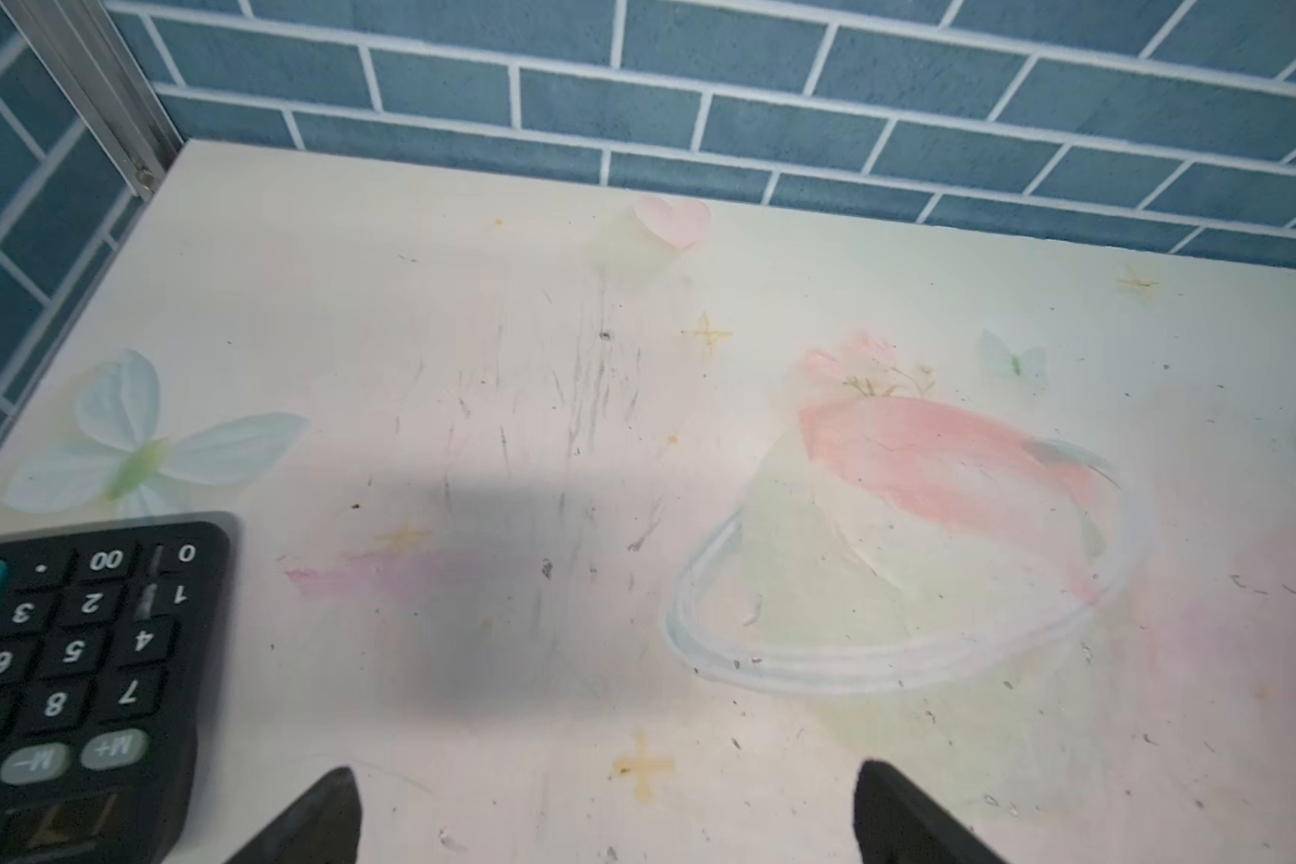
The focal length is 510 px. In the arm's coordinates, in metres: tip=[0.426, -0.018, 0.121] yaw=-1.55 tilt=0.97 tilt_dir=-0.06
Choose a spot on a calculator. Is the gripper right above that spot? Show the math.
Calculator: pixel (51, 680)
Going straight down, the gripper lands at: (567, 790)
Offset right in the image ≈ -0.183 m
Offset up in the image ≈ 0.034 m
Image right, in the arm's axes = (cos(yaw), sin(yaw)) = (cos(-1.55), sin(-1.55)) = (0.021, -1.000)
Image up, in the arm's axes = (-sin(yaw), cos(yaw)) = (1.000, 0.021)
Move = offset right × image right + offset up × image up = -0.183 × (0.021, -1.000) + 0.034 × (1.000, 0.021) = (0.030, 0.184) m
New position = tip + move = (0.426, -0.018) + (0.030, 0.184) = (0.456, 0.166) m
Distance to move = √(0.030² + 0.184²) = 0.186 m
Lined up (within 0.02 m)? 0.186 ≥ 0.02, so no
